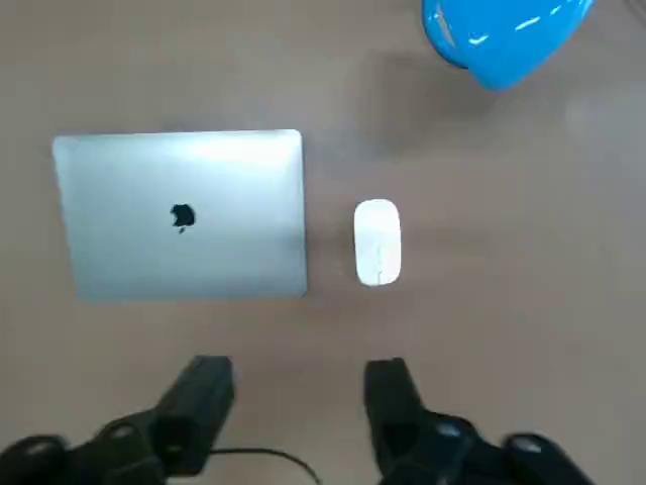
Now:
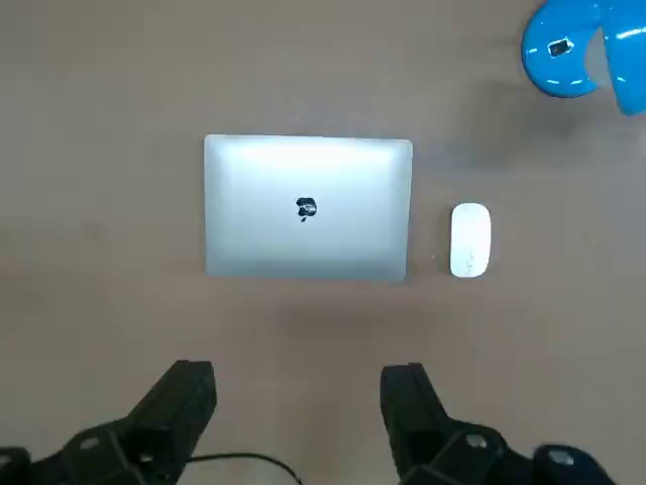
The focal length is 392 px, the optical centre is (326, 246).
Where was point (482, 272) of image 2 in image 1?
[395, 278]
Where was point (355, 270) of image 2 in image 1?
[248, 285]
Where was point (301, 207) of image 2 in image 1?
[177, 216]
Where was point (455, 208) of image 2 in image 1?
[358, 206]
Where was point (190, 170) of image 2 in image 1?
[41, 180]
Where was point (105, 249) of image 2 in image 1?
out of view
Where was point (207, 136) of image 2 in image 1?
[56, 139]
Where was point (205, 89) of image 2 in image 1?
[46, 81]
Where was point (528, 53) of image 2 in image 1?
[427, 17]
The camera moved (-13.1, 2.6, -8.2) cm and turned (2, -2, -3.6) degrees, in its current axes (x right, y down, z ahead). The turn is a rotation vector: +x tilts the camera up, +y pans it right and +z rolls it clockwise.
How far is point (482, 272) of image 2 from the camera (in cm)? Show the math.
Same point in image 1: (395, 278)
Lens distortion: small
With the camera's turn undone = (395, 278) rotated by (-2, 2, 3.6) degrees = (407, 297)
Shift in x = 407 - 482 = -75 px
Pixels from centre = 407 - 326 = 81 px
Depth = (focal length * move right - pixels from centre * move ahead) / shift = (392 * (-13.1) - 81 * (-8.2)) / (-75) = (-5135.2 - (-664.2)) / (-75) = -4471 / (-75) = 59.6 cm
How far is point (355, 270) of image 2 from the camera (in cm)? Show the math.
Same point in image 1: (248, 285)
Lens distortion: small
With the camera's turn undone = (248, 285) rotated by (-2, 2, 3.6) degrees = (259, 294)
Shift in x = 259 - 355 = -96 px
Pixels from centre = 259 - 326 = -67 px
Depth = (focal length * move right - pixels from centre * move ahead) / shift = (392 * (-13.1) - (-67) * (-8.2)) / (-96) = (-5135.2 - 549.4) / (-96) = -5684.6 / (-96) = 59.2 cm
